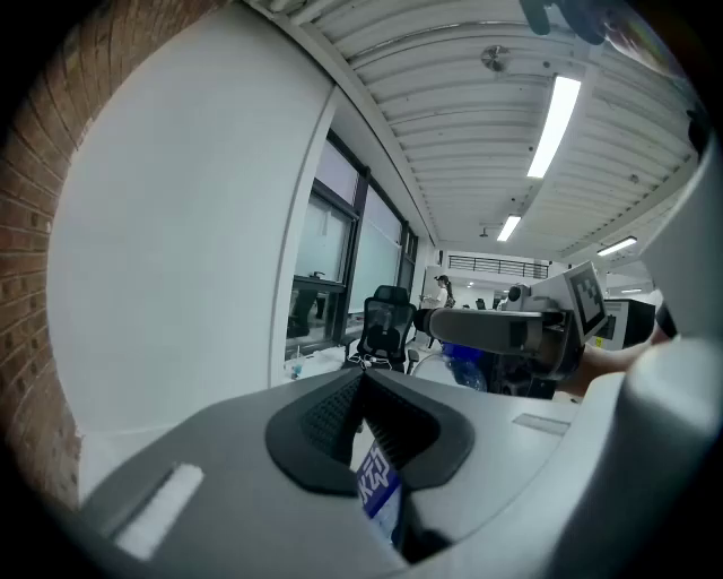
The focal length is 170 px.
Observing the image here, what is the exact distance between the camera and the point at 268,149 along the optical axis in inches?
26.74

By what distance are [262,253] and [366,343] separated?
1.26 meters

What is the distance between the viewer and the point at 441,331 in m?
0.12

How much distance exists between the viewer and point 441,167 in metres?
1.97

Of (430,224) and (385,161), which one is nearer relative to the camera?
(385,161)

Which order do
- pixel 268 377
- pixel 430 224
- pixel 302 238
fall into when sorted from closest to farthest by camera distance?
pixel 268 377 → pixel 302 238 → pixel 430 224

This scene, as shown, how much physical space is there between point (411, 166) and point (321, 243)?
1.82 meters

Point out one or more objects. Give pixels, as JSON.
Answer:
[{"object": "thin white scrap", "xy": [380, 489]}]

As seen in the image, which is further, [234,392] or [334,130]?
[334,130]

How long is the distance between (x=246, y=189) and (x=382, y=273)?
236.3 cm

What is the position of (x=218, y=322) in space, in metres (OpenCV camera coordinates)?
(-0.632, 0.162, 0.628)

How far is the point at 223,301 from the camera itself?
0.64m

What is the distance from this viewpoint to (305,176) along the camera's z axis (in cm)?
90.4

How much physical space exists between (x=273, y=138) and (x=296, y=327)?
1436 millimetres

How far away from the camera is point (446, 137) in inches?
56.38

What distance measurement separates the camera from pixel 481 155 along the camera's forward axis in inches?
59.13

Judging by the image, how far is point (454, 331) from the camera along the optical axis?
4.59 inches

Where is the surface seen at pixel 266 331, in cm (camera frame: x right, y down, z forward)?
(-50.9, 24.6, 84.4)
